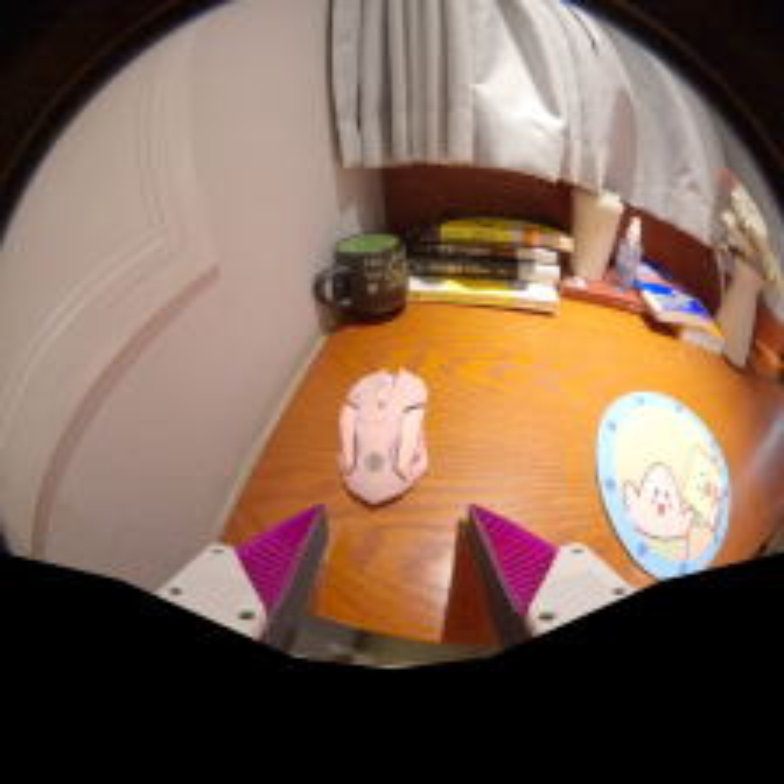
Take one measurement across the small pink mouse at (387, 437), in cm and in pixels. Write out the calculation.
True span: about 6.1 cm
Edges: (341, 437), (421, 437)
Span in the image = 421 - 341 = 80 px
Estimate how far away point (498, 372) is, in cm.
30.5
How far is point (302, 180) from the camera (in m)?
0.25
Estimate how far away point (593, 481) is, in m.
0.21
